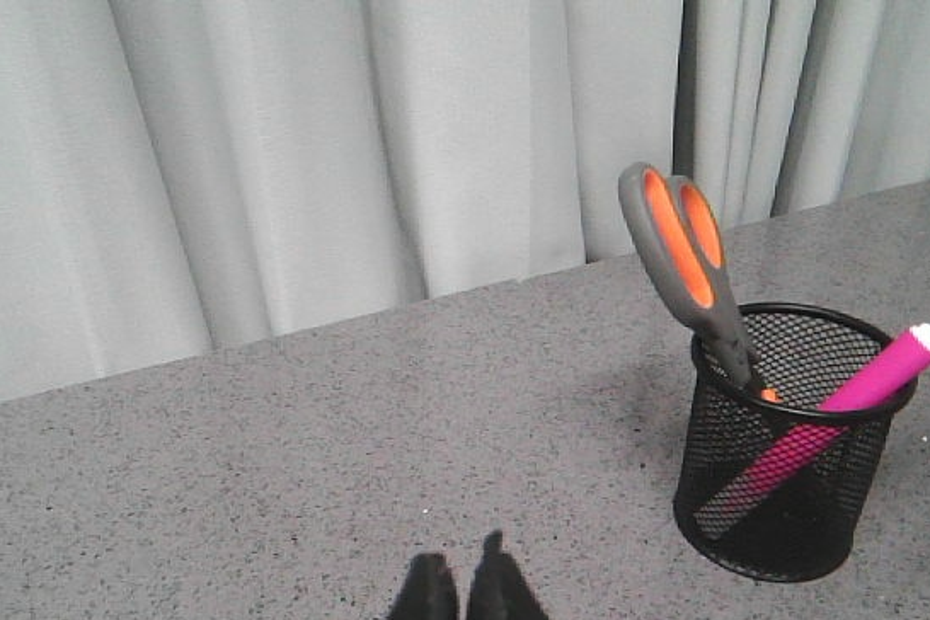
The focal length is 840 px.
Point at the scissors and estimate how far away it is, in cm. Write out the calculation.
Location: (668, 212)
Opposite edges: (647, 164), (736, 385)
Size in pixels = √((736 − 647)² + (385 − 164)²) = 238 px
True size ≈ 10.0 cm
Depth = focal length × true size ÷ size in pixels = 840 × 10.0 ÷ 238 = 35.3 cm
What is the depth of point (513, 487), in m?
0.434
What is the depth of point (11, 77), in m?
0.408
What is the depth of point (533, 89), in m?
0.536
